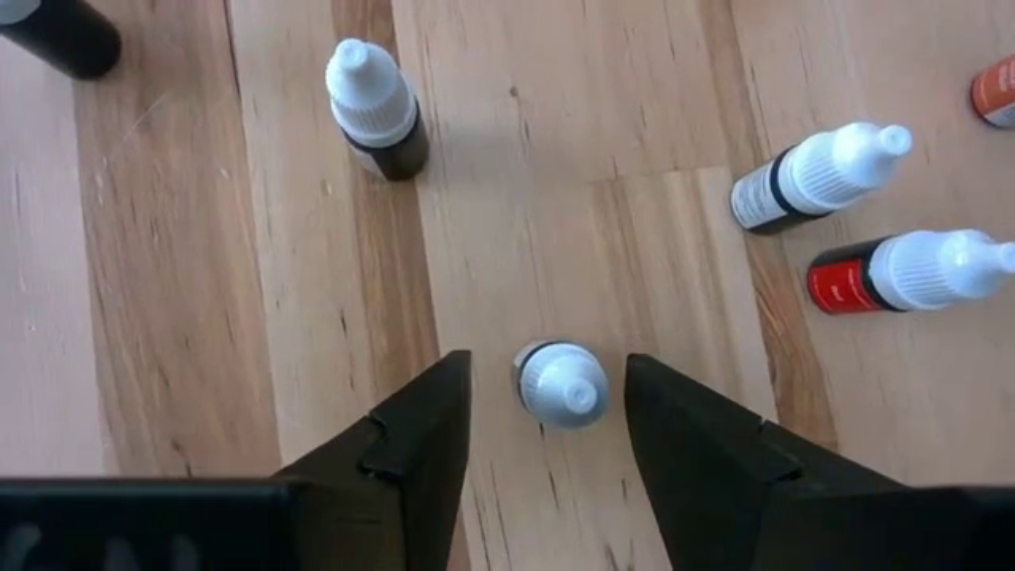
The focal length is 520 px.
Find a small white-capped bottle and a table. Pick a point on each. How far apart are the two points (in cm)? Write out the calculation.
Small white-capped bottle: pixel (559, 383), depth ≈ 9.6 cm
Table: pixel (524, 206), depth ≈ 14.4 cm
Offset in the image plane ≈ 4.1 cm
Depth offset = 14.4 - 9.6 = 4.8 cm
Total distance = √(offset in the image plane² + depth offset²) = √(4.1² + 4.8²) = 6.3 cm
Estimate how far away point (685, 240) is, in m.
0.145
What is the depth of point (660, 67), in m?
0.150
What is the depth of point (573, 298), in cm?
14.2
